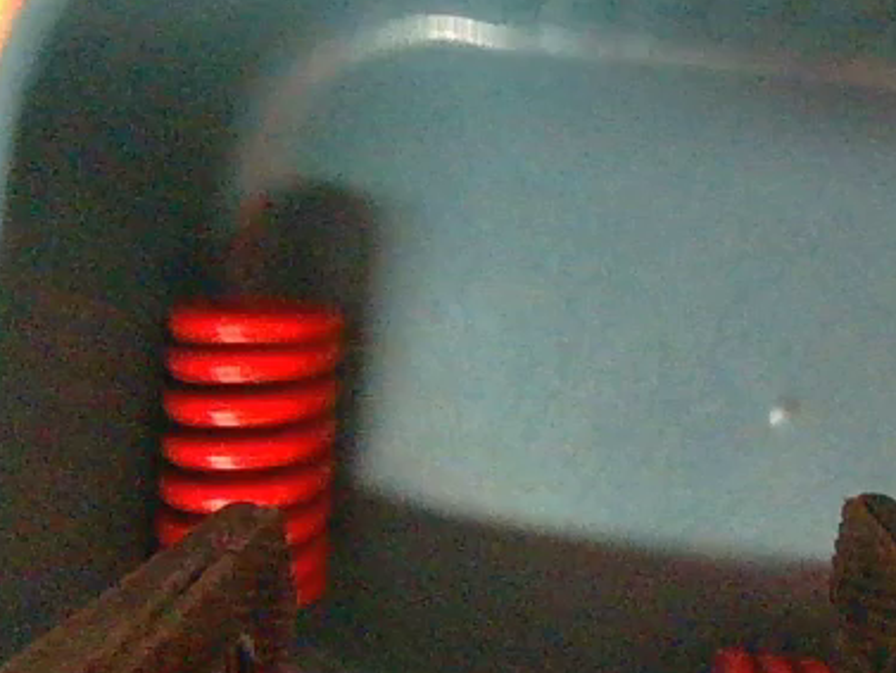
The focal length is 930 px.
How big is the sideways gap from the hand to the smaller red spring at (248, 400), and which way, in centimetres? Left by 5.3 cm.
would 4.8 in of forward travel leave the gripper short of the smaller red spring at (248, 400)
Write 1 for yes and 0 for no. 0
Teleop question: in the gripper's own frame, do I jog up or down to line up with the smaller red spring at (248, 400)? Down.
